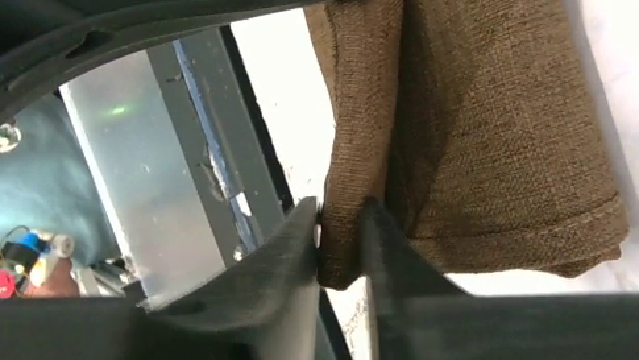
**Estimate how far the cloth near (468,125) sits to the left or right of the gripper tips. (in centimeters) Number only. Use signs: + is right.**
3.4

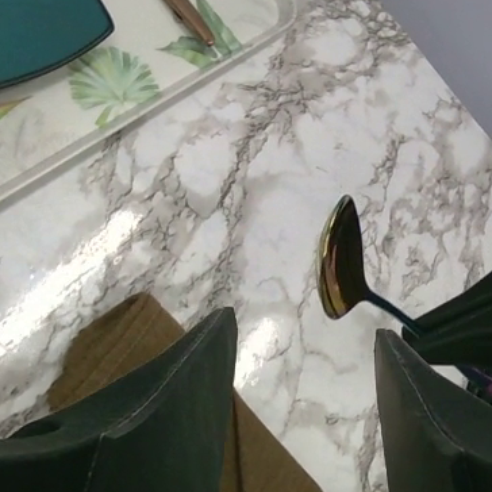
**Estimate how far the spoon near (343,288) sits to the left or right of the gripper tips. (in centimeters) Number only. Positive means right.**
1.3

